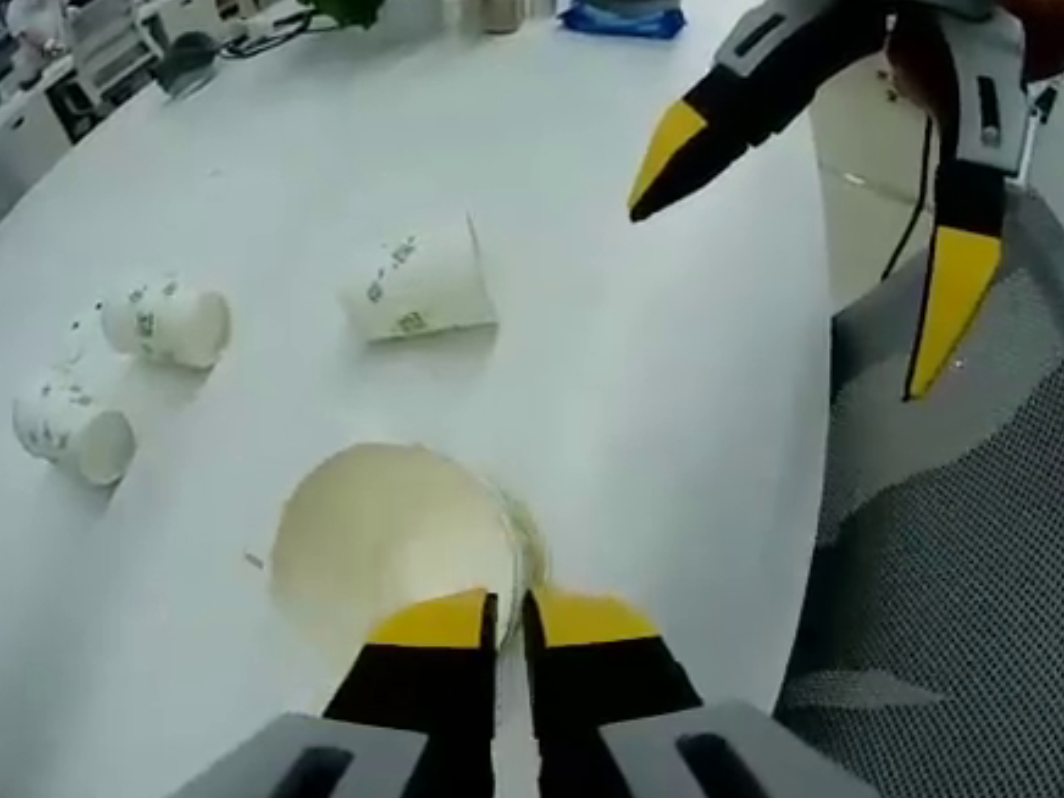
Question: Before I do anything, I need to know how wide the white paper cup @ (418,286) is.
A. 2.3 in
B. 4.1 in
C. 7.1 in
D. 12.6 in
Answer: A. 2.3 in

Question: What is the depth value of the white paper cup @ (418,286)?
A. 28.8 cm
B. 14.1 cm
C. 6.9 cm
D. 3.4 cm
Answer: A. 28.8 cm

